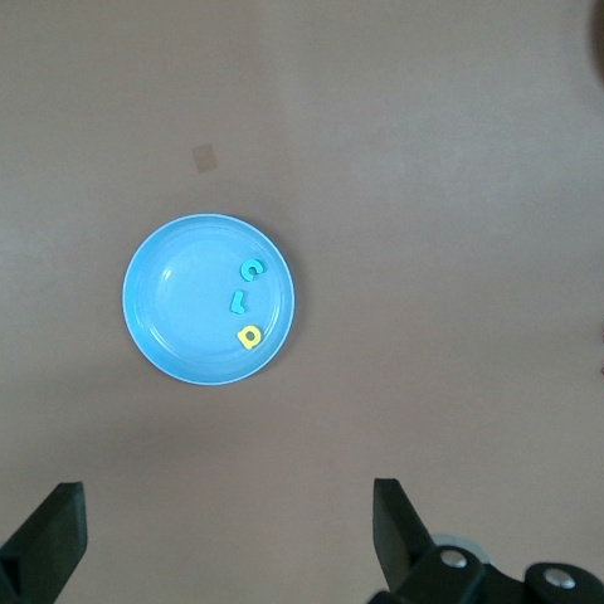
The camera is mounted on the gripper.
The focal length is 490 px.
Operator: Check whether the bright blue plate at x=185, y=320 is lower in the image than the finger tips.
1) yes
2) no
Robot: 2
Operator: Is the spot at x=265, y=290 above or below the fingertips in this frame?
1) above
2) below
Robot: 1
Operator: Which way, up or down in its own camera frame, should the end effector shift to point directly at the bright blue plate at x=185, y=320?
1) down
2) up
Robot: 2
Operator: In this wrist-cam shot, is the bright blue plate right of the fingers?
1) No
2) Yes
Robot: 1
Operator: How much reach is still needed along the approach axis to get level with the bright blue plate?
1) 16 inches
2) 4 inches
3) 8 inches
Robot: 1
